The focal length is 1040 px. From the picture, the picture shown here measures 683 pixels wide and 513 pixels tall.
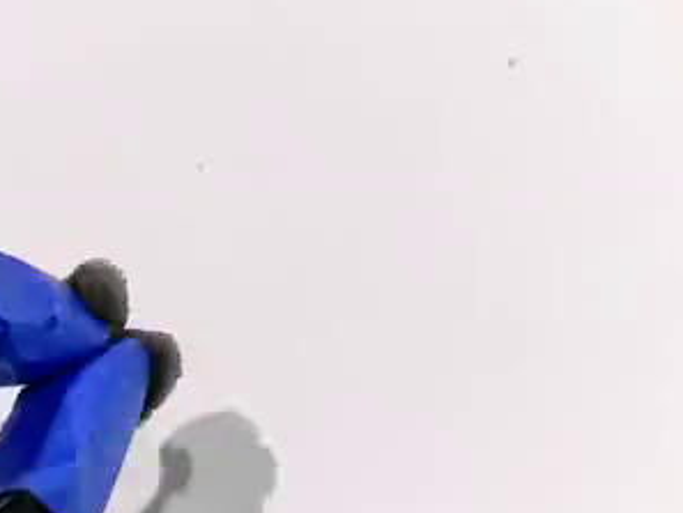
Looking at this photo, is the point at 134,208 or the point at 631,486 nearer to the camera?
the point at 631,486

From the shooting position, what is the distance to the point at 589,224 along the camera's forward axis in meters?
0.142

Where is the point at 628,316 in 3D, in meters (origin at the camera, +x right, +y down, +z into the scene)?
(0.036, 0.007, 0.135)

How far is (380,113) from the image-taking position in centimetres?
16.7

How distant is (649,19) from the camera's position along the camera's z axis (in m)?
0.149

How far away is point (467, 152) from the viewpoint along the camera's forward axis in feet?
0.512

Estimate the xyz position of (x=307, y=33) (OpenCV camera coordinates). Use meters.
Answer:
(-0.006, -0.039, 0.181)

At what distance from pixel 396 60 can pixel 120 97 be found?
59mm

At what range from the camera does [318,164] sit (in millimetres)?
170

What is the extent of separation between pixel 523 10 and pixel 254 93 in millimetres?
49

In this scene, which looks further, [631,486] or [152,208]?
[152,208]

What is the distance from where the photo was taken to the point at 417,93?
165 mm

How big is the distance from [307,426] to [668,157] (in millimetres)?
62

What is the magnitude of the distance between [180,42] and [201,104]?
1.7 cm

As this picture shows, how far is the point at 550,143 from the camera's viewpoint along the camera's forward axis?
15.0 centimetres

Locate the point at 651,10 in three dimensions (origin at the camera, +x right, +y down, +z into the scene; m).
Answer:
(0.042, -0.034, 0.149)

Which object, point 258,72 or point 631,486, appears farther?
point 258,72

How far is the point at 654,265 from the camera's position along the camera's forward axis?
136 mm

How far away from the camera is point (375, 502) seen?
14.4 cm

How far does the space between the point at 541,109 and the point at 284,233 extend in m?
0.044

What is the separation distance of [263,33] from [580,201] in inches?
2.78
